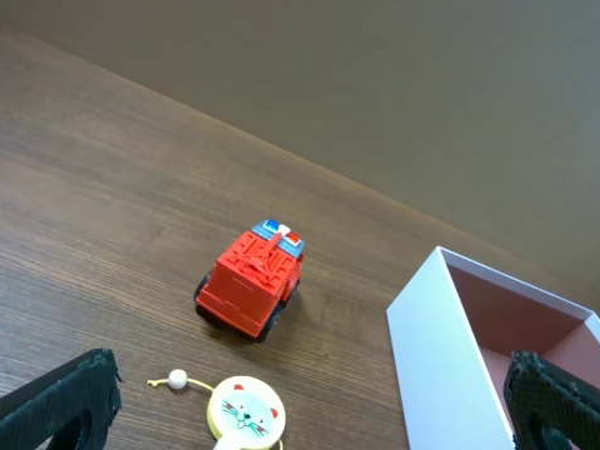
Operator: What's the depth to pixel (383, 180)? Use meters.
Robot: around 0.632 m
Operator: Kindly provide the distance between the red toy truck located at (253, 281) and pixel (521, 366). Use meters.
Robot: around 0.198 m
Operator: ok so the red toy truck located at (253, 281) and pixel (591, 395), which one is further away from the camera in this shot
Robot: the red toy truck located at (253, 281)
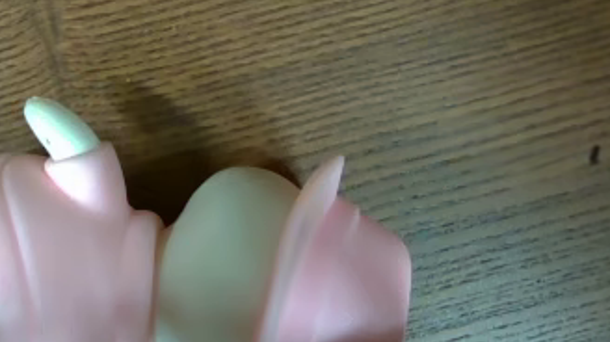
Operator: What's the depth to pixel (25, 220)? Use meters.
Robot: around 0.104 m
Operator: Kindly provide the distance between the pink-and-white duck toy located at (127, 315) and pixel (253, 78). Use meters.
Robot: around 0.067 m
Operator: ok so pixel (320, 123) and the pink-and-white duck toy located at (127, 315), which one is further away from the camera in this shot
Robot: pixel (320, 123)
